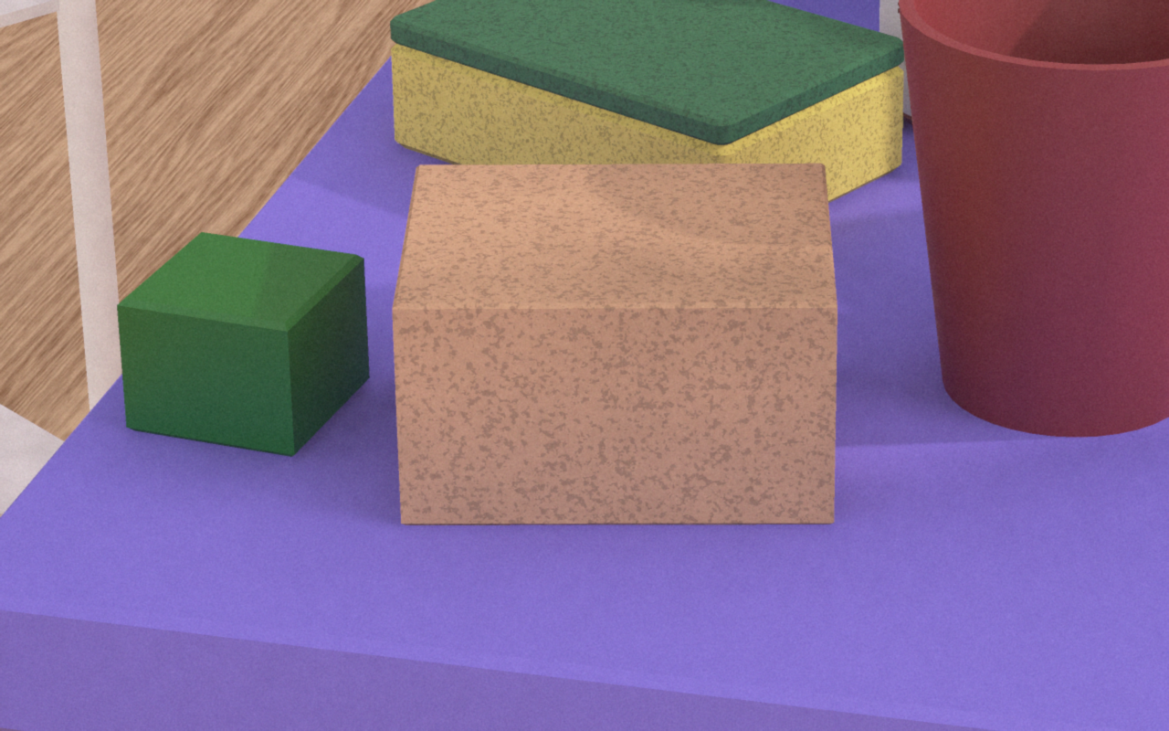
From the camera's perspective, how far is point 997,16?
0.757 metres

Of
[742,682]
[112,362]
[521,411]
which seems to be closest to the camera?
[742,682]

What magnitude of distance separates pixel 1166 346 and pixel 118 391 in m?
0.216

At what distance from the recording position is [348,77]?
2.569 meters

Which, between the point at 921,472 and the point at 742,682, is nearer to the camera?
the point at 742,682

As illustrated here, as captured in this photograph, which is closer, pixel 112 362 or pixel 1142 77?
pixel 1142 77

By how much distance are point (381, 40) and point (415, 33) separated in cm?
178.0

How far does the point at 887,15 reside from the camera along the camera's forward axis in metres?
0.882

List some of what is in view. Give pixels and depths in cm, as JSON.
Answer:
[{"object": "sponge", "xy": [647, 85], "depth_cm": 82.7}, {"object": "block", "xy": [244, 343], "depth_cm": 72.8}]

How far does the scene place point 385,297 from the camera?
80.5cm

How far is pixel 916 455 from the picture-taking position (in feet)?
2.407

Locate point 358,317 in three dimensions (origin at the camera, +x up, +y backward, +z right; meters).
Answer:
(0.010, -0.756, -0.046)

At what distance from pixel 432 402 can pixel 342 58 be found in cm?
192.2

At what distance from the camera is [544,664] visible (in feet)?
2.176

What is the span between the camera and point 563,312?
68.9 cm

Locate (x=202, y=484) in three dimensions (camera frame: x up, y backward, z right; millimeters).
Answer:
(-24, -727, -76)

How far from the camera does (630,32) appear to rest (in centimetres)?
85.7

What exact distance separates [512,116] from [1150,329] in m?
0.184
